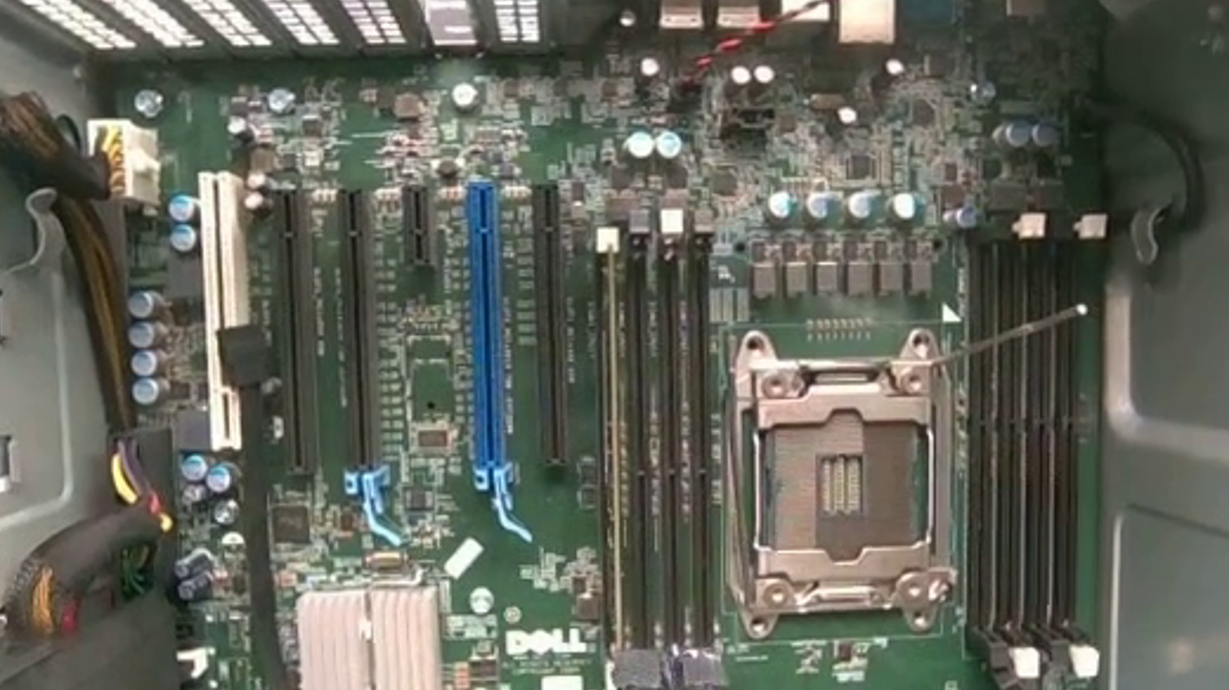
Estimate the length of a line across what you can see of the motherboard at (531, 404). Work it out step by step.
Actual size ≈ 32.2 cm
Opposite edges: (144, 418), (1098, 384)
Apparent size = √((1098 - 144)² + (418 - 384)²) = 955 px
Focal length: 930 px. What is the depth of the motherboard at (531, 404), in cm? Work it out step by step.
Depth = focal length × actual size / apparent size = 930 × 32.2 / 955 = 31.4 cm
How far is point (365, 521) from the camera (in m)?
0.31
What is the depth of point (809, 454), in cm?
31.3
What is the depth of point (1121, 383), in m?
0.32
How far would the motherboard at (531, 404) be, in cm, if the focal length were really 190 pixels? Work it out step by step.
Depth = focal length × actual size / apparent size = 190 × 32.2 / 955 = 6.4 cm
